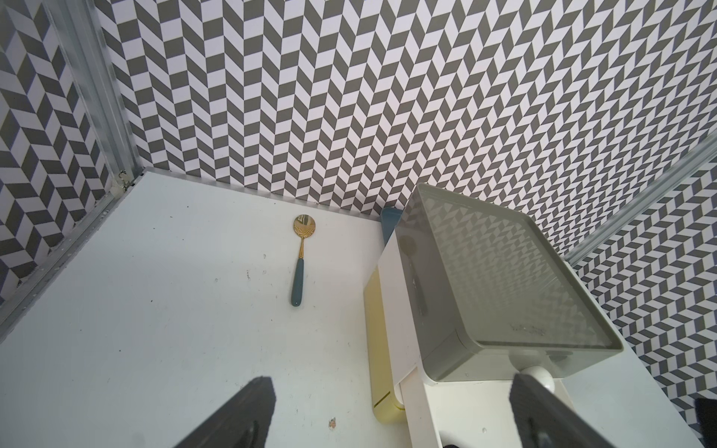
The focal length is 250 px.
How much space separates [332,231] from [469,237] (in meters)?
0.31

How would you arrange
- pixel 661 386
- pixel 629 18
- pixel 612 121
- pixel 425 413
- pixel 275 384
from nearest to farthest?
pixel 425 413
pixel 275 384
pixel 629 18
pixel 612 121
pixel 661 386

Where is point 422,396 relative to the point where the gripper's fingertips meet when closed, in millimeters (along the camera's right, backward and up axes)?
(41, -156, -97)

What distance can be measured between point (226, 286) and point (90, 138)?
295 millimetres

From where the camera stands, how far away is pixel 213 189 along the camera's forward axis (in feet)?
1.57

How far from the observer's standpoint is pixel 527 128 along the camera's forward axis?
537mm

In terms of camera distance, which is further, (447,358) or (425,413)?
(425,413)

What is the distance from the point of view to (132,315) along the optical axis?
308 millimetres

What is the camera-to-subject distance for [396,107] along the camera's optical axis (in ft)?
1.52

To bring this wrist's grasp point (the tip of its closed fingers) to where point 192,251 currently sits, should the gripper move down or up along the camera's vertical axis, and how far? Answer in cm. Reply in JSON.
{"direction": "up", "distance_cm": 3.2}

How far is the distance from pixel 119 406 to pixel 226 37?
0.45 m

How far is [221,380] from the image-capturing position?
0.30 m

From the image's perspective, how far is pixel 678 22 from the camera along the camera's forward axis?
44.3 cm

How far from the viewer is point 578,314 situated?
10.89 inches

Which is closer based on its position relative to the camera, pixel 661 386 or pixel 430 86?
pixel 430 86

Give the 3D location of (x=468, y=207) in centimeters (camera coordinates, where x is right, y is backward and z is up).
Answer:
(11.7, -33.5, 4.0)

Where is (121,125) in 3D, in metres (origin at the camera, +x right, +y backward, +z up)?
(-0.418, -0.403, 0.172)

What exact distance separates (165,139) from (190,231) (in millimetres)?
171

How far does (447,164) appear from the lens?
0.57m

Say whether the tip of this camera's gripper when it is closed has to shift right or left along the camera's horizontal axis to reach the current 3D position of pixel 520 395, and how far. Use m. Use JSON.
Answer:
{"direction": "right", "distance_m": 0.044}

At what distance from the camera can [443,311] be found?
22.9cm

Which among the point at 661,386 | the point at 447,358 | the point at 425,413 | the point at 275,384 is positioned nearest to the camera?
the point at 447,358

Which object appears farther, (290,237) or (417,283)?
(290,237)

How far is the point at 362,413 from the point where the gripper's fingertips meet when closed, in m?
0.29

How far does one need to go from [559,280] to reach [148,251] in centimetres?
55.9

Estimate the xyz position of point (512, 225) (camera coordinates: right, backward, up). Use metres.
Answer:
(0.186, -0.354, 0.019)

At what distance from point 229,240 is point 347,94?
311 millimetres
